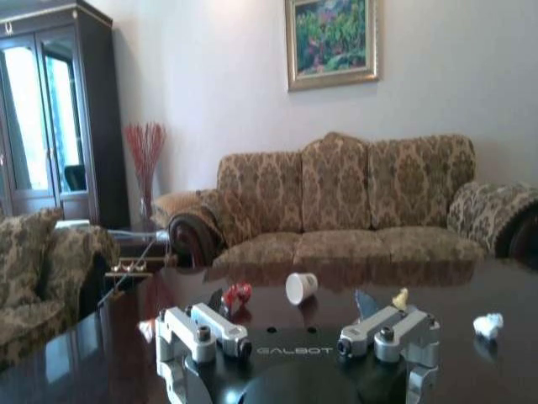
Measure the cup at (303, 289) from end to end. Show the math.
Physical size ≈ 10.8 cm
Endpoints: (286, 289), (317, 289)
Apparent size = 317 - 286 = 31 px
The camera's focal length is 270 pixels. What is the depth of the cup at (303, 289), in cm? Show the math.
Distance = focal length · physical size / apparent size = 270 · 10.8 / 31 = 94.1 cm
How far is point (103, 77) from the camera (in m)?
2.689
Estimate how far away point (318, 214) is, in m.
2.224
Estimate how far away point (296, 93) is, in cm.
253.5
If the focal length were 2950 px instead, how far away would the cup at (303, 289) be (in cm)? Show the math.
Distance = focal length · physical size / apparent size = 2950 · 10.8 / 31 = 1027.7 cm
